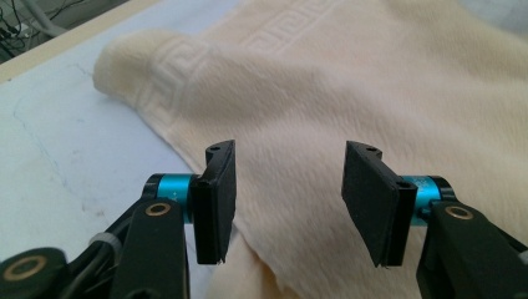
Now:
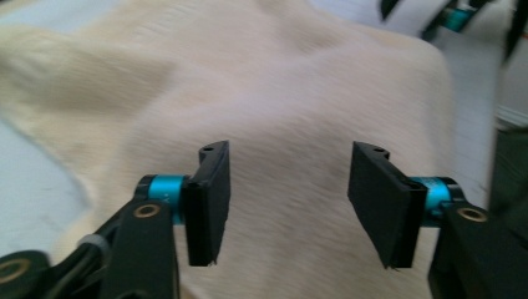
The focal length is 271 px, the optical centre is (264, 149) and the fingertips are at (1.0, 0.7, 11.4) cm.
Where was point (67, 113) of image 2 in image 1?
[202, 122]
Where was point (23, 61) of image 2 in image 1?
[165, 66]
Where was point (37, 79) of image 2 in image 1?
[178, 84]
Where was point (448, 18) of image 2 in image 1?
out of view
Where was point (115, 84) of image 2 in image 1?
[252, 91]
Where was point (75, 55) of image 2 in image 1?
[214, 61]
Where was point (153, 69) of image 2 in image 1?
[293, 76]
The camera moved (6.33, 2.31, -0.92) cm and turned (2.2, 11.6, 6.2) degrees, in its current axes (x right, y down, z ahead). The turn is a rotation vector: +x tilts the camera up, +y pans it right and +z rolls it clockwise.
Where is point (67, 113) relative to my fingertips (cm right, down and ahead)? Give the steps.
Same point in image 1: (202, 122)
Lens distortion: small
With the camera's turn undone = (202, 122) rotated by (-2.2, -11.6, -6.2) degrees = (139, 141)
Disparity in x = 139 - 67 = 72 px
Pixels from centre = 139 - 264 = -125 px
Depth = (focal length * move right - pixels from centre * move ahead) / disparity = (271 * 6.33 - (-125) * (-0.92)) / 72 = (1715.43 - 115) / 72 = 1600.43 / 72 = 22.2 cm
Right of the camera: about -16.3 cm
Down from the camera: about -3.0 cm
From the fingertips = (right, down, depth) - fingertips = (-16.3, -3.0, 22.2) - (1.0, 0.7, 11.4) = (-17.3, -3.7, 10.8) cm
If I closed now, would that point be between the fingertips? no
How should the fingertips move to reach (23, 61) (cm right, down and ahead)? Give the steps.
Same point in image 1: (165, 66)
Lens distortion: small
With the camera's turn undone = (165, 66) rotated by (-2.2, -11.6, -6.2) degrees = (89, 84)
Disparity in x = 89 - 23 = 66 px
Pixels from centre = 89 - 264 = -175 px
Depth = (focal length * move right - pixels from centre * move ahead) / disparity = (271 * 6.33 - (-175) * (-0.92)) / 66 = (1715.43 - 161) / 66 = 1554.43 / 66 = 23.6 cm
Right of the camera: about -21.2 cm
Down from the camera: about -7.7 cm
From the fingertips = (right, down, depth) - fingertips = (-21.2, -7.7, 23.6) - (1.0, 0.7, 11.4) = (-22.2, -8.4, 12.2) cm
If I closed now, would that point be between the fingertips? no
